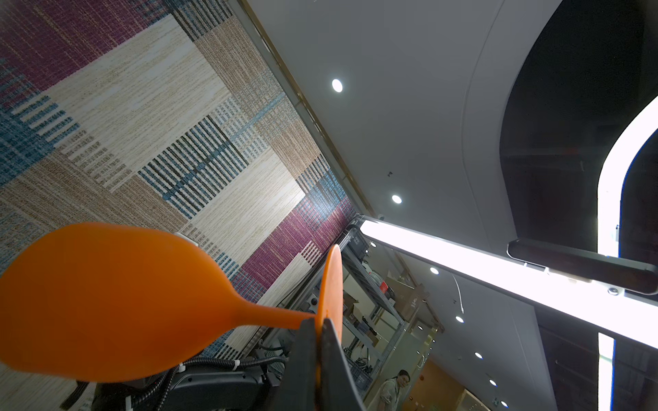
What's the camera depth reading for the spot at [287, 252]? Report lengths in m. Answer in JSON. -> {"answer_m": 0.801}
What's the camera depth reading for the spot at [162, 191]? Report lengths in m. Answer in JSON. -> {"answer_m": 0.579}
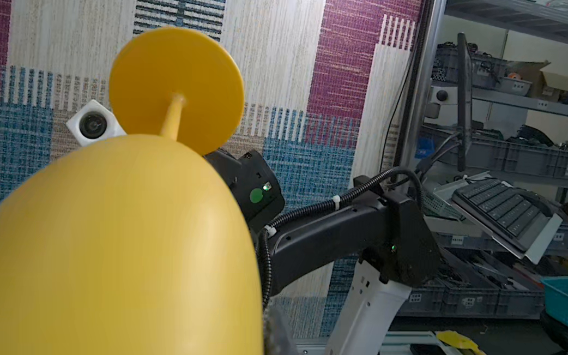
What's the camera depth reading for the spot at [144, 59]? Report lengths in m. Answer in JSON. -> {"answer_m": 0.150}
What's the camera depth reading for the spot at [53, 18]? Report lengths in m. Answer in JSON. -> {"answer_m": 0.583}
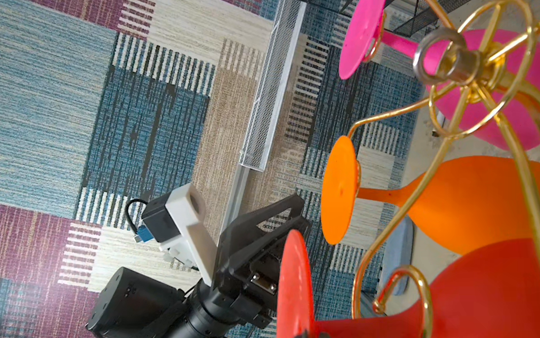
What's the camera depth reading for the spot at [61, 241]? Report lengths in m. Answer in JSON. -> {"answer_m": 0.725}
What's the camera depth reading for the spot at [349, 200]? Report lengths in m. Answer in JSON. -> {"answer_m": 0.193}
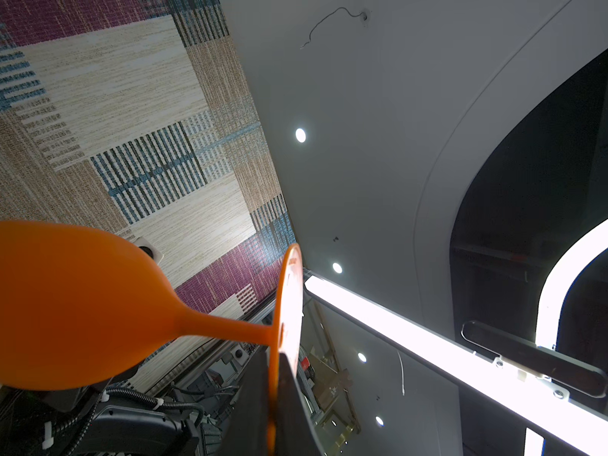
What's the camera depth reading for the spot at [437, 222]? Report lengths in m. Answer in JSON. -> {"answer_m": 1.851}
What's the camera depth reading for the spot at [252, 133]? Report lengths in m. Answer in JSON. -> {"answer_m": 0.723}
